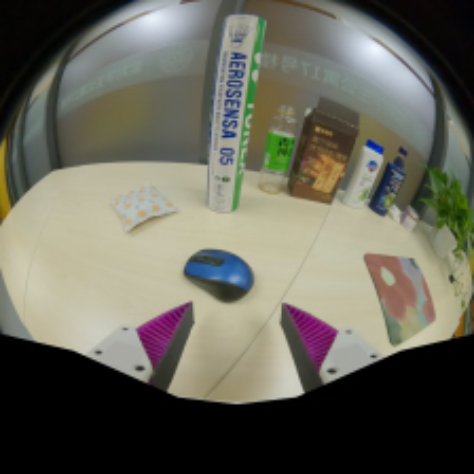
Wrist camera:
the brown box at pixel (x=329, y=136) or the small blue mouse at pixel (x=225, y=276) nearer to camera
small blue mouse

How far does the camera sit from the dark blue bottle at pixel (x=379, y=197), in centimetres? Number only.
42.6

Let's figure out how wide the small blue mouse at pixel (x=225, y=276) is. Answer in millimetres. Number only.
53

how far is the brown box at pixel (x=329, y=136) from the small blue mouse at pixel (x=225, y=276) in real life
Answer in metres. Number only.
0.347

